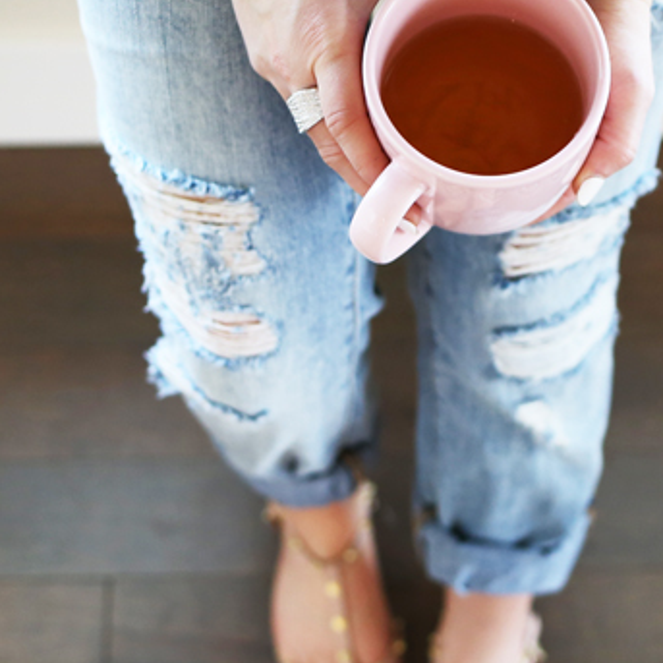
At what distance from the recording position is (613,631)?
0.95 meters

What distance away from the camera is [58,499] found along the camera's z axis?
3.39ft

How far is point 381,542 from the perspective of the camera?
100 cm

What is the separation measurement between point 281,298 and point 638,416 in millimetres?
582

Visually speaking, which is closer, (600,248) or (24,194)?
(600,248)

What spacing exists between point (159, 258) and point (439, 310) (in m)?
0.18

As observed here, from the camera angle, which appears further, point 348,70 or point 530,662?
point 530,662

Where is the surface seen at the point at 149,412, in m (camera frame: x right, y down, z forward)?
(-0.20, 0.09, 1.06)

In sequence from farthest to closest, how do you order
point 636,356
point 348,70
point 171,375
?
point 636,356
point 171,375
point 348,70

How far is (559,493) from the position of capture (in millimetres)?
713

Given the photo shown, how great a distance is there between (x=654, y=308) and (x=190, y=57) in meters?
0.72

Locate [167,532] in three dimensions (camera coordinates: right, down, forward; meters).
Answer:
(-0.17, 0.21, 1.01)

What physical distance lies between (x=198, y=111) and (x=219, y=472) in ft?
1.90

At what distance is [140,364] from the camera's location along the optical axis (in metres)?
1.07

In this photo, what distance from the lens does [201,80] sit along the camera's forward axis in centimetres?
51

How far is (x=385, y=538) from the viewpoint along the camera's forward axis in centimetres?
101

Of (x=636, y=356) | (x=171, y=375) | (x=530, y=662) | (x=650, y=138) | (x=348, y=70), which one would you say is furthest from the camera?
(x=636, y=356)

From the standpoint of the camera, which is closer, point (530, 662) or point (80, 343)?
point (530, 662)

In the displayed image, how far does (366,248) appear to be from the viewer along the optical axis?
1.34 feet

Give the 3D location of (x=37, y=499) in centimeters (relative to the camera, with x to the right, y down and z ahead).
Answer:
(-31, 18, 104)

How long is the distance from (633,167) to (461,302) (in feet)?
0.44

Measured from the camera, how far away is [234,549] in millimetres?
1005

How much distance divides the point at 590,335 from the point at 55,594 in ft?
2.11
